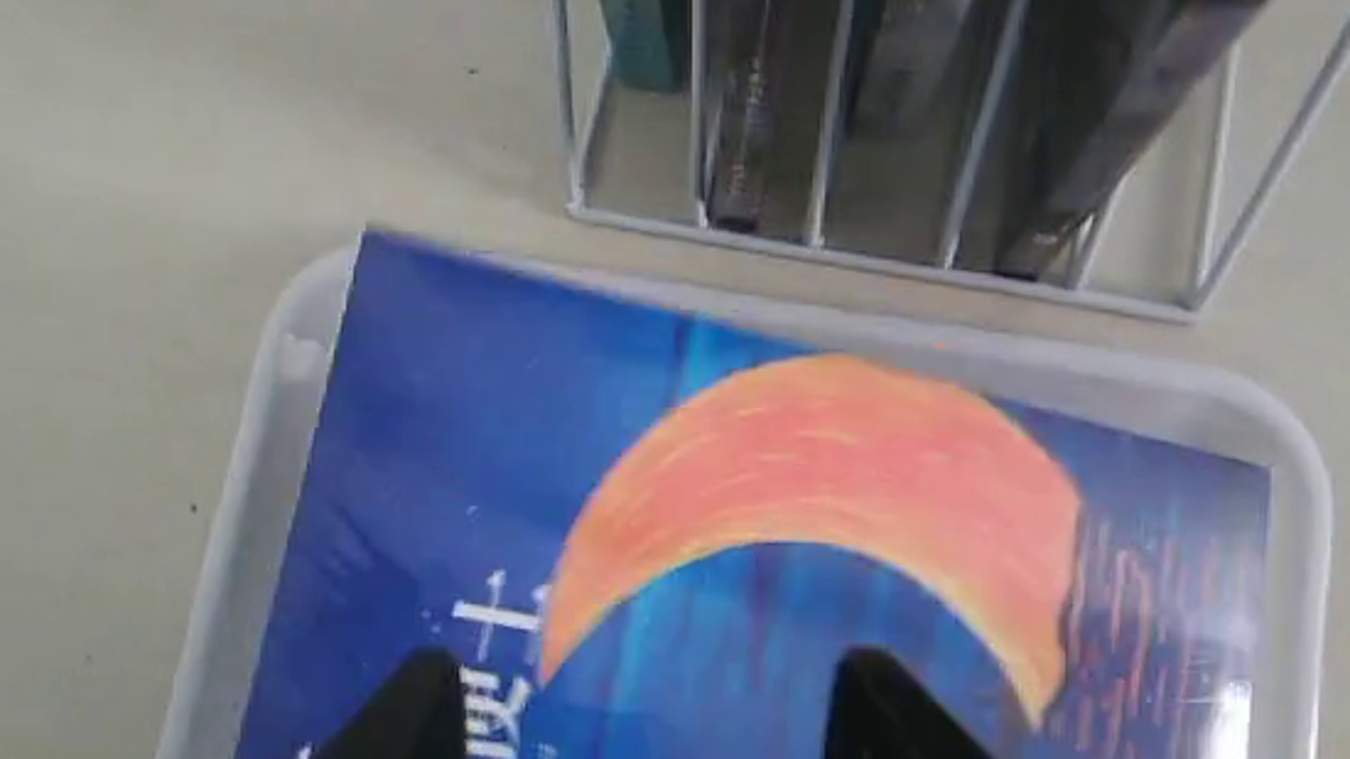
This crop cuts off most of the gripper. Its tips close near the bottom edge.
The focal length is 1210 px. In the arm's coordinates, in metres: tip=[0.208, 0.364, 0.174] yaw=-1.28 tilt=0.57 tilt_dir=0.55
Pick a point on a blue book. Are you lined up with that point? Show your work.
Blue book: pixel (646, 514)
Spot straight below the gripper: (729, 700)
Offset right in the picture ≈ -0.015 m
Offset up in the picture ≈ 0.033 m
Picture right, in the arm's axes = (cos(yaw), sin(yaw)) = (cos(-1.28), sin(-1.28)) = (0.287, -0.958)
Picture up, in the arm's axes = (-sin(yaw), cos(yaw)) = (0.958, 0.287)
Move = offset right × picture right + offset up × picture up = -0.015 × (0.287, -0.958) + 0.033 × (0.958, 0.287) = (0.027, 0.024) m
Target = tip + move = (0.208, 0.364) + (0.027, 0.024) = (0.235, 0.388) m
Length of the move = √(0.027² + 0.024²) = 0.036 m
Lined up (within 0.02 m)? 0.036 ≥ 0.02, so no
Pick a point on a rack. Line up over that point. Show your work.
Rack: pixel (656, 133)
Spot straight below the gripper: (729, 700)
Offset right in the picture ≈ -0.027 m
Offset up in the picture ≈ 0.144 m
Picture right, in the arm's axes = (cos(yaw), sin(yaw)) = (cos(-1.28), sin(-1.28)) = (0.287, -0.958)
Picture up, in the arm's axes = (-sin(yaw), cos(yaw)) = (0.958, 0.287)
Move = offset right × picture right + offset up × picture up = -0.027 × (0.287, -0.958) + 0.144 × (0.958, 0.287) = (0.130, 0.067) m
Target = tip + move = (0.208, 0.364) + (0.130, 0.067) = (0.338, 0.431) m
Length of the move = √(0.130² + 0.067²) = 0.146 m
Lined up before moving (within 0.02 m)? 0.146 ≥ 0.02, so no
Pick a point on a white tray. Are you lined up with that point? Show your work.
White tray: pixel (1181, 404)
Spot straight below the gripper: (729, 700)
Offset right in the picture ≈ 0.102 m
Offset up in the picture ≈ 0.069 m
Picture right, in the arm's axes = (cos(yaw), sin(yaw)) = (cos(-1.28), sin(-1.28)) = (0.287, -0.958)
Picture up, in the arm's axes = (-sin(yaw), cos(yaw)) = (0.958, 0.287)
Move = offset right × picture right + offset up × picture up = 0.102 × (0.287, -0.958) + 0.069 × (0.958, 0.287) = (0.095, -0.078) m
Target = tip + move = (0.208, 0.364) + (0.095, -0.078) = (0.303, 0.286) m
Length of the move = √(0.095² + (-0.078)²) = 0.123 m
Lined up (within 0.02 m)? 0.123 ≥ 0.02, so no
